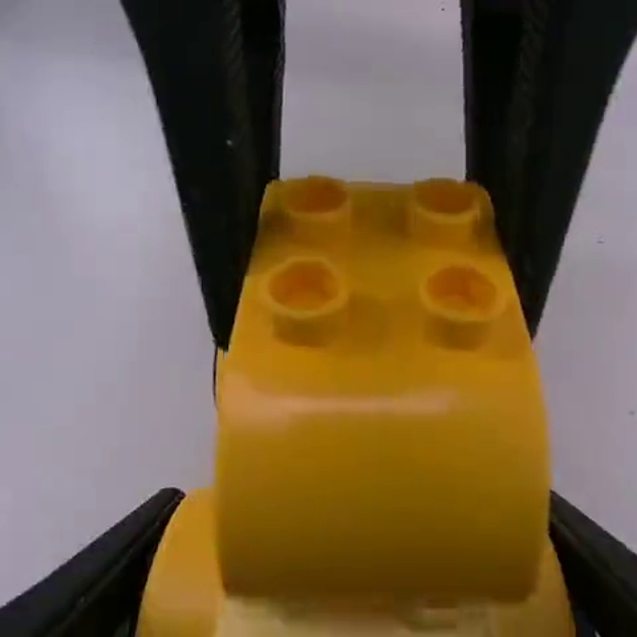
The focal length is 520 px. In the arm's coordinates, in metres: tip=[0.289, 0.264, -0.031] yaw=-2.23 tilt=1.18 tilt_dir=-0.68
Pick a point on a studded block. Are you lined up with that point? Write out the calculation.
Studded block: at (377, 465)
Going straight down, the gripper lands at: (355, 515)
Error right in the image ≈ 0.000 m
Error up in the image ≈ -0.011 m (measured in the arm's xy plane; from this camera angle, the point appears above the landing spot)
Image right, in the arm's axes = (cos(yaw), sin(yaw)) = (cos(-2.23), sin(-2.23)) = (-0.612, -0.790)
Image up, in the arm's axes = (-sin(yaw), cos(yaw)) = (0.790, -0.612)
Move = error right × image right + error up × image up = 0.000 × (-0.612, -0.790) + (-0.011) × (0.790, -0.612) = (-0.009, 0.007) m
New position = tip + move = (0.289, 0.264) + (-0.009, 0.007) = (0.280, 0.271) m
Length of the move = √((-0.009)² + 0.007²) = 0.011 m
Lined up (within 0.02 m)? 0.011 < 0.02, so yes
